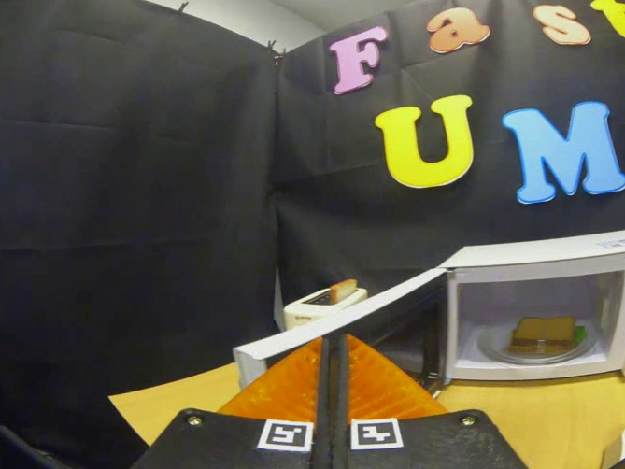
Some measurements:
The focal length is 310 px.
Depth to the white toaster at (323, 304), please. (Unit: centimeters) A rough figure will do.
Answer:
around 58 centimeters
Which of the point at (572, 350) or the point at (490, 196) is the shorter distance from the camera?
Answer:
the point at (572, 350)
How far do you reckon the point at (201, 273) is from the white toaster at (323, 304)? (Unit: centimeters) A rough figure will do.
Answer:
around 53 centimeters
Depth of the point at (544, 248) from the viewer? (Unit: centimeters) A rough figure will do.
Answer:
around 42 centimeters
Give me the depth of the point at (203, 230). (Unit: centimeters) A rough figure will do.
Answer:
around 96 centimeters
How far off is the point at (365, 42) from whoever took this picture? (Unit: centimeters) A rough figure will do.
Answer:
around 96 centimeters
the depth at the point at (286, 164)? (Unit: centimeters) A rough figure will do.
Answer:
around 117 centimeters
